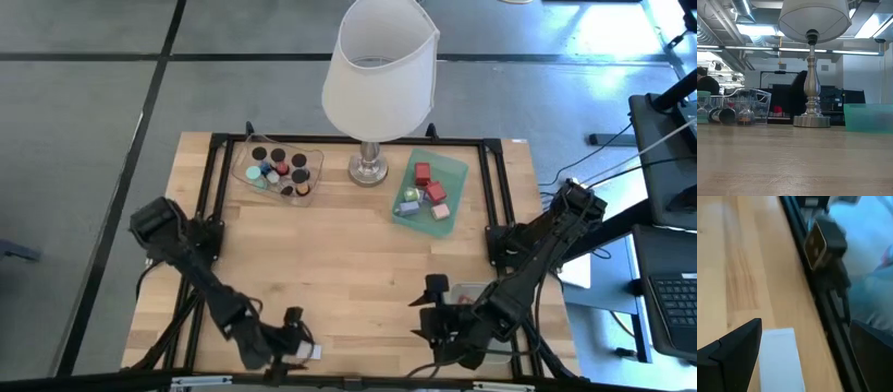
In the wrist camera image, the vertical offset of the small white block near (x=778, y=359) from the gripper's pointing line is 1.8in down.
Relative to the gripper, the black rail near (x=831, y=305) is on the right.
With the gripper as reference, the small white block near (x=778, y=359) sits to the left.
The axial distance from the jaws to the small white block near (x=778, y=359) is 1.0in.
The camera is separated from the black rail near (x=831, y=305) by 8.0in.
